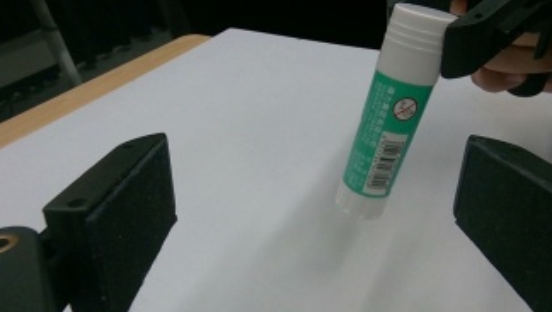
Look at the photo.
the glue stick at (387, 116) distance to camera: 0.16 metres
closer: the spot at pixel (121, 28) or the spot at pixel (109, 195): The spot at pixel (109, 195)
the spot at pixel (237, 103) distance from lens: 0.40 metres
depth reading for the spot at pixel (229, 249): 0.24 metres
